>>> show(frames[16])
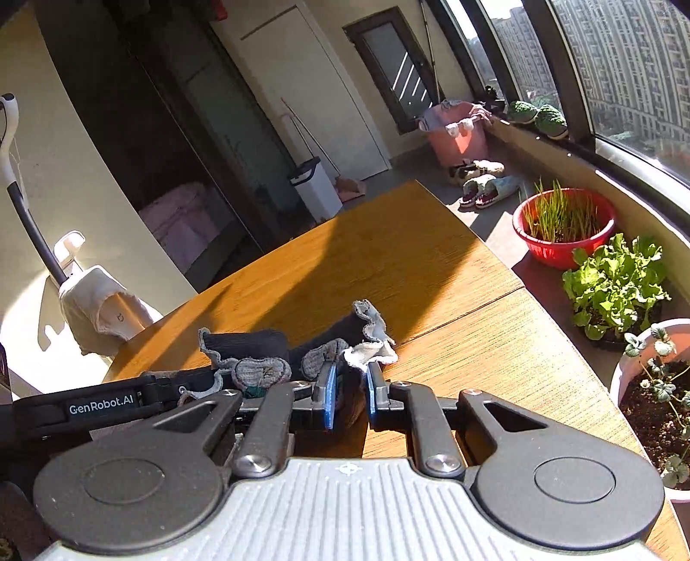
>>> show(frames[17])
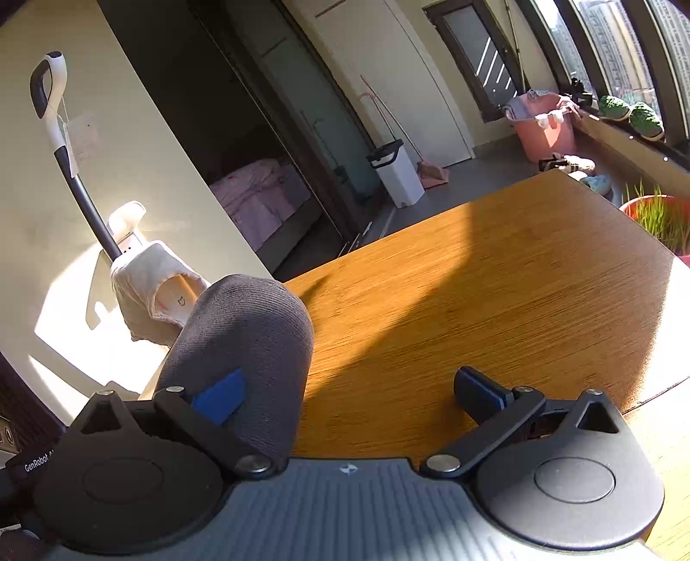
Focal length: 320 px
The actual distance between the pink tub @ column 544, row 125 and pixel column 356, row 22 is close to 151 cm.
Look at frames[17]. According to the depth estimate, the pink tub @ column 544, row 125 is 130 cm from the camera.
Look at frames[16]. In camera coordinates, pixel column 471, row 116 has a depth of 162 cm.
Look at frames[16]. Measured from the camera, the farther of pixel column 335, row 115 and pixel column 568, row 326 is pixel column 335, row 115.
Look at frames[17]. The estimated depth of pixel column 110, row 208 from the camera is 63 cm.
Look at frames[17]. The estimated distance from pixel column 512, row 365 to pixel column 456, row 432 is 5 cm.
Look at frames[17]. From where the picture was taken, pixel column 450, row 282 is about 23 cm away.
